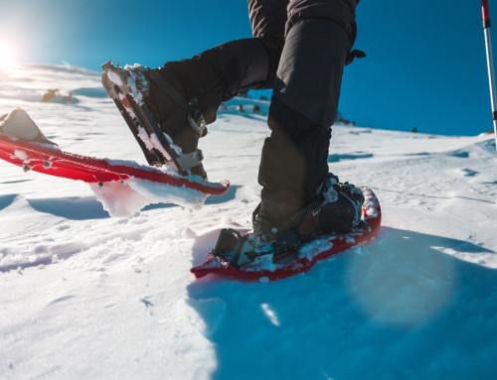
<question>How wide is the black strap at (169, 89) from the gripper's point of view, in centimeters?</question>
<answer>My estimate is 2.1cm.</answer>
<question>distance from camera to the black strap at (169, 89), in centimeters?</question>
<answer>Looks like 92.4cm.</answer>
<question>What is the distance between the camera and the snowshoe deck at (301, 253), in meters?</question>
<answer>I'd say 0.874m.</answer>
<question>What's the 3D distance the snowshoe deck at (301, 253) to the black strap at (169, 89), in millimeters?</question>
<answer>My estimate is 475mm.</answer>
